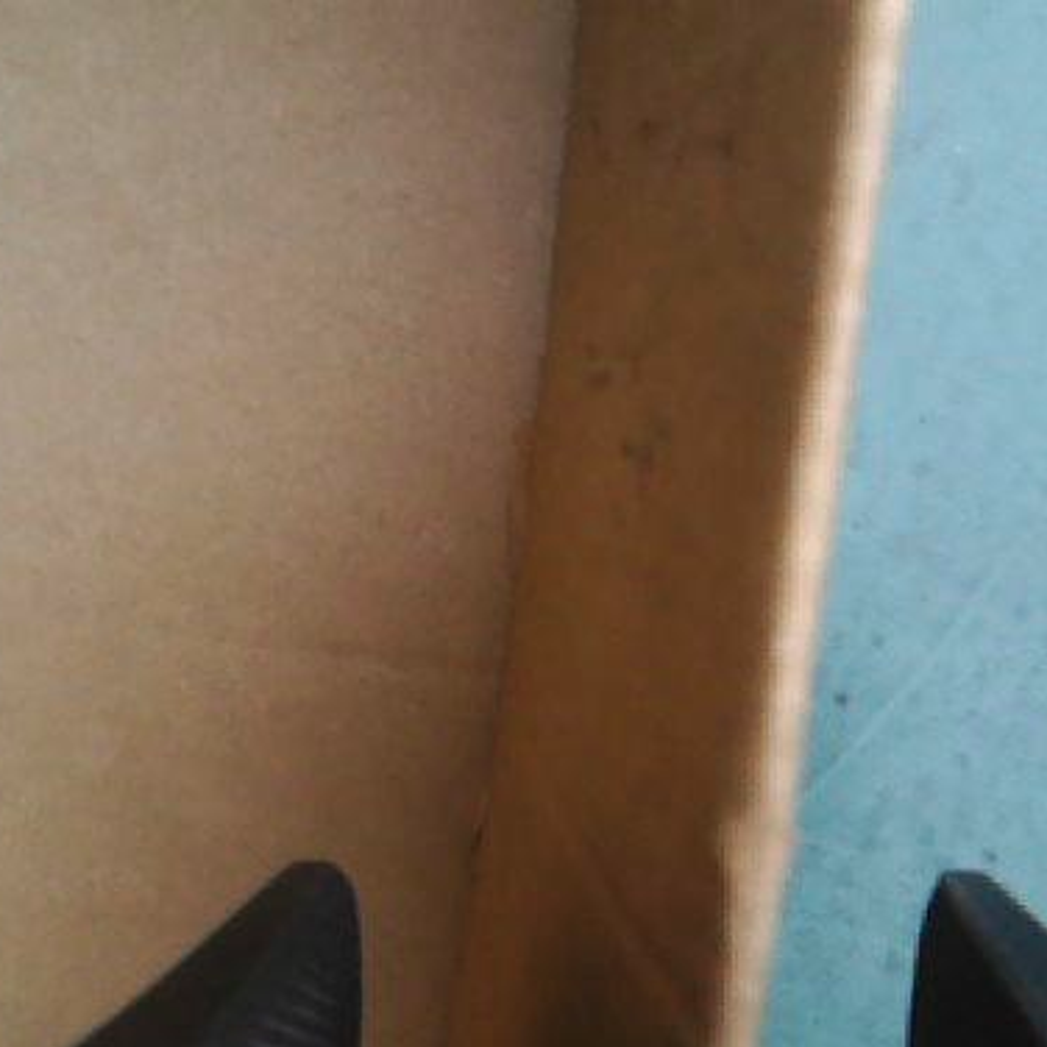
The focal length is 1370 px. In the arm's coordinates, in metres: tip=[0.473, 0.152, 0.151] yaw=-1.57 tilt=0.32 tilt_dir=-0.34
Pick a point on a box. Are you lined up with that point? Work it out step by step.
Box: at (226, 508)
Going straight down, the gripper lands at: (638, 965)
Offset right in the image ≈ -0.046 m
Offset up in the image ≈ 0.040 m
Image right, in the arm's axes = (cos(yaw), sin(yaw)) = (cos(-1.57), sin(-1.57)) = (0.001, -1.000)
Image up, in the arm's axes = (-sin(yaw), cos(yaw)) = (1.000, 0.001)
Move = offset right × image right + offset up × image up = -0.046 × (0.001, -1.000) + 0.040 × (1.000, 0.001) = (0.040, 0.046) m
New position = tip + move = (0.473, 0.152) + (0.040, 0.046) = (0.513, 0.198) m
Distance to move = √(0.040² + 0.046²) = 0.061 m
Lined up (within 0.02 m)? 0.061 ≥ 0.02, so no
